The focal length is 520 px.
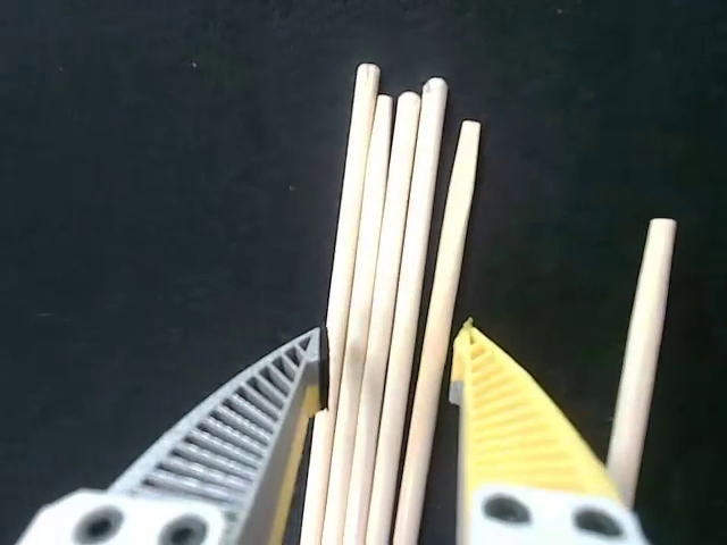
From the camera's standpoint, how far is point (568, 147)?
0.132m

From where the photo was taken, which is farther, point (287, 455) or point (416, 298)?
point (416, 298)

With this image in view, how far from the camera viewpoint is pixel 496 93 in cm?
13.6

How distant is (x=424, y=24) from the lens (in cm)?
14.0

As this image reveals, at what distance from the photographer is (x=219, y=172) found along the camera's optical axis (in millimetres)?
160

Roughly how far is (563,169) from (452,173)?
28 millimetres

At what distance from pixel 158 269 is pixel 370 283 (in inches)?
2.75

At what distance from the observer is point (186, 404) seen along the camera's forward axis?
0.166 m

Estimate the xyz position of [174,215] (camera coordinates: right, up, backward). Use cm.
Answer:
(-5.6, 1.6, -16.5)

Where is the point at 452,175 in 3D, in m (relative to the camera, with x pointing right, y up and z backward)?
(0.028, 0.025, -0.141)

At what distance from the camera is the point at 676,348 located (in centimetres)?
12.8

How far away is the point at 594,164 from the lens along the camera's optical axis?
13.0cm

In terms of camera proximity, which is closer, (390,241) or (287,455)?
(287,455)

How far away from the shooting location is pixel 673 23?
12.1 centimetres

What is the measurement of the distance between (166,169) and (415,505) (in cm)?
13.0

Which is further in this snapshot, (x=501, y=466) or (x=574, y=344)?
(x=574, y=344)

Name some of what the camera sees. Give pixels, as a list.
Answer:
- sixth chopstick [642, 342]
